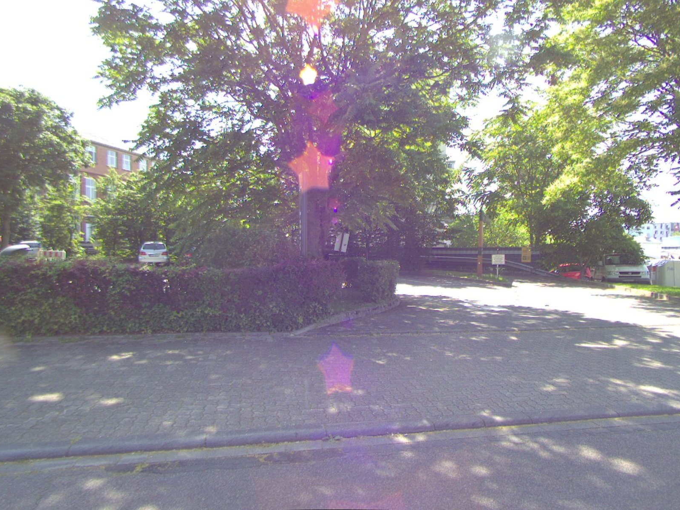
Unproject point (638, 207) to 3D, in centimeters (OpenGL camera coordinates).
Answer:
(1571, 240, -2202)

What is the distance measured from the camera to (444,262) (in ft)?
91.6

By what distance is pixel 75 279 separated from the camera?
6206 millimetres

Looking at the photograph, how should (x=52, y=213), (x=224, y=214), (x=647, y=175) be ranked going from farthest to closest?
(x=52, y=213)
(x=647, y=175)
(x=224, y=214)

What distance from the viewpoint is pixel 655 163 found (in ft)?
44.9

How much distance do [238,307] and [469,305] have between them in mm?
6415

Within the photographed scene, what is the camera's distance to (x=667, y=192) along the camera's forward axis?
13.6m

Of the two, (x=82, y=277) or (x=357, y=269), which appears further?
(x=357, y=269)

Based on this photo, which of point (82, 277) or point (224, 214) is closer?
point (82, 277)

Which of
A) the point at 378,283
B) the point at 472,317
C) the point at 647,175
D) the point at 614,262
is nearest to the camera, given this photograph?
the point at 472,317

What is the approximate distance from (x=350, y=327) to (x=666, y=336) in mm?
5653

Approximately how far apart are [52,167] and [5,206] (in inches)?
111

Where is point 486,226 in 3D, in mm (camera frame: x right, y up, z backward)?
(10958, 2061, -31338)

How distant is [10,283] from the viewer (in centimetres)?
597

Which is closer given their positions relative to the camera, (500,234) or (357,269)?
(357,269)

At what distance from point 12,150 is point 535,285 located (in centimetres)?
2358

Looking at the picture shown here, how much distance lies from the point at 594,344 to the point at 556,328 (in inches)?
45.0

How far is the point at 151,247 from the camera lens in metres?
25.7

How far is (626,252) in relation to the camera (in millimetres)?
20711

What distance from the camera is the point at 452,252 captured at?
2772 cm

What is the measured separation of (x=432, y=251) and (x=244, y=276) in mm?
18218

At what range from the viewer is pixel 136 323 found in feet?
21.0

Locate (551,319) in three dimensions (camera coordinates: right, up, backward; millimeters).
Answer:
(4360, -1270, -8598)
